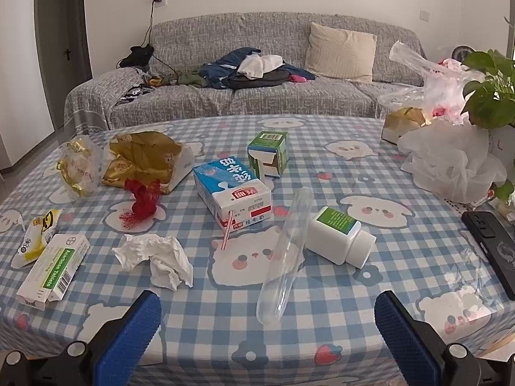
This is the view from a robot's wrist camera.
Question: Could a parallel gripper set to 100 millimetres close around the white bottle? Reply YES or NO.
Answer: YES

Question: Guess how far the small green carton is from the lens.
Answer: Looks like 382 millimetres.

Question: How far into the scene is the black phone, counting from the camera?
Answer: Its depth is about 286 millimetres.

